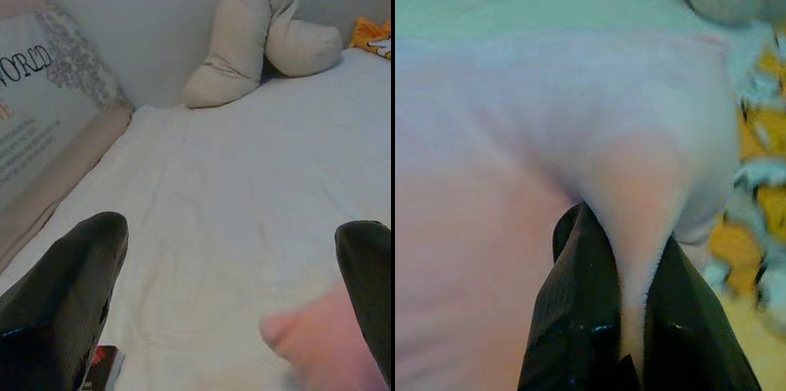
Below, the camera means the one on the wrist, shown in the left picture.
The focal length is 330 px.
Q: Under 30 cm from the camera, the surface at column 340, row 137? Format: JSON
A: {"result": false}
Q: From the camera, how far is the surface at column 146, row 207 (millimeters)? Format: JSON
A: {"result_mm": 623}
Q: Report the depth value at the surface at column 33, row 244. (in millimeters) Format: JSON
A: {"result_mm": 638}
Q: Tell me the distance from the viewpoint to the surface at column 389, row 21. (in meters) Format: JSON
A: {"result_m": 1.088}
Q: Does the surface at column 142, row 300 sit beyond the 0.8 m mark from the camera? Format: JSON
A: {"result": false}
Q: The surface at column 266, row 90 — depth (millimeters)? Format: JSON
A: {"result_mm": 991}
